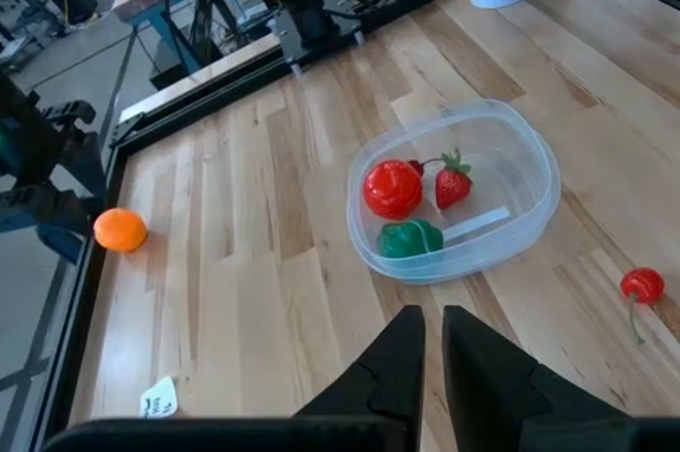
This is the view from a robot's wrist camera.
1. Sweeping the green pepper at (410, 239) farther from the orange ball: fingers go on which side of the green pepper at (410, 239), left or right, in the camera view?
left
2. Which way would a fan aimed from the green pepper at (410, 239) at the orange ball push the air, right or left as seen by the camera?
left
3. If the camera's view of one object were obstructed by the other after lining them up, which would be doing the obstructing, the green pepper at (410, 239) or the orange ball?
the green pepper
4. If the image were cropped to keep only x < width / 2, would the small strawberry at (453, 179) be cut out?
yes
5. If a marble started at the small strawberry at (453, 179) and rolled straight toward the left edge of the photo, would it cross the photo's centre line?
yes
